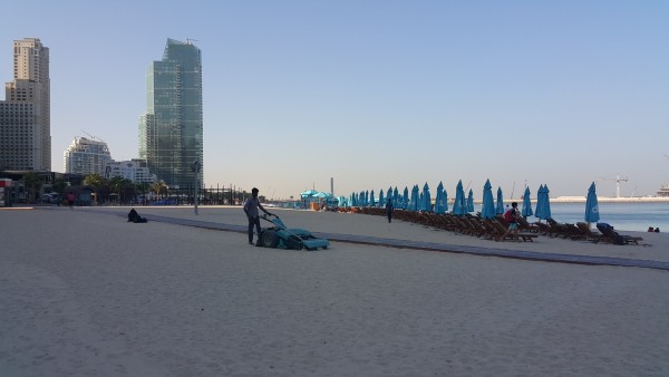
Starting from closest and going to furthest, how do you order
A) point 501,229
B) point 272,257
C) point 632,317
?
1. point 632,317
2. point 272,257
3. point 501,229

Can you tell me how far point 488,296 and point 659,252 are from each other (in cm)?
995

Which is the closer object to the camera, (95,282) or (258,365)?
(258,365)

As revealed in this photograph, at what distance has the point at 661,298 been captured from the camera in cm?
748

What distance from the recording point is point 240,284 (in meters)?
8.24

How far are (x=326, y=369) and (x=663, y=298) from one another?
5.51 metres

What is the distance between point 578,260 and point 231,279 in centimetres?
744

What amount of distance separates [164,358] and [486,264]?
802 cm

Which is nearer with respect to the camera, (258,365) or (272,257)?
(258,365)

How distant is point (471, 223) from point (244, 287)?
43.4 ft

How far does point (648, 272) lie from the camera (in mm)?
10328

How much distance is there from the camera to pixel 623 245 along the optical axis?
17.4 meters

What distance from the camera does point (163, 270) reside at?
9.58m

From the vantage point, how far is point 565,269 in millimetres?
10625

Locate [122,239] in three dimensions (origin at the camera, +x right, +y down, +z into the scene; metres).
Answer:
(-6.02, 1.44, 15.74)

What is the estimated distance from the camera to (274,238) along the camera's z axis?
46.3 feet

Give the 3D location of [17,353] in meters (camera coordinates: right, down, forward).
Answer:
(-2.63, 1.36, 4.61)

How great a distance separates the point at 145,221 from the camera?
82.0ft

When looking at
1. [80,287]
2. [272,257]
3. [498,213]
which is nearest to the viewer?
[80,287]

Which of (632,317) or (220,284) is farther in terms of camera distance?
(220,284)

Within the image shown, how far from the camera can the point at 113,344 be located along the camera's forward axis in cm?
494

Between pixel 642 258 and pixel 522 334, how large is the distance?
31.4 ft

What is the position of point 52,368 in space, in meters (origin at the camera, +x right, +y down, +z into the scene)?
(-2.14, 1.37, 4.23)
